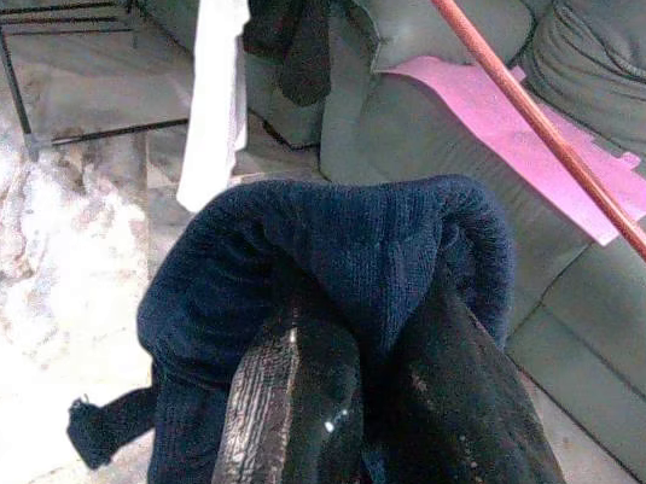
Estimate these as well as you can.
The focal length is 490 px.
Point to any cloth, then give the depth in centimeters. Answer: [333, 254], 6.8 cm
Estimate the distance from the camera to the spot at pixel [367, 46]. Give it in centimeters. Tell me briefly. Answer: The spot at pixel [367, 46] sits about 99.8 cm away.
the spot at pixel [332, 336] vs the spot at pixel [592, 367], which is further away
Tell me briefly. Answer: The more distant is the spot at pixel [592, 367].
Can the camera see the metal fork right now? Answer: No.
